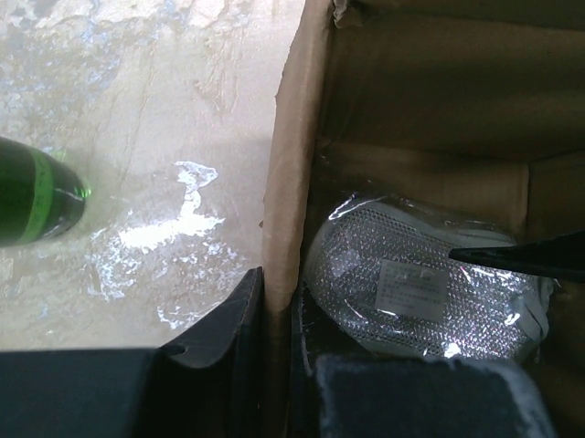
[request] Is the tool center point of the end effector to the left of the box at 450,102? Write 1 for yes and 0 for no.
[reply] 1
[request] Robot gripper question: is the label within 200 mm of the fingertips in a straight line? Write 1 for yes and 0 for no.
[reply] 1
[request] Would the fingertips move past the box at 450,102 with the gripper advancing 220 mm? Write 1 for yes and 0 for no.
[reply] 1
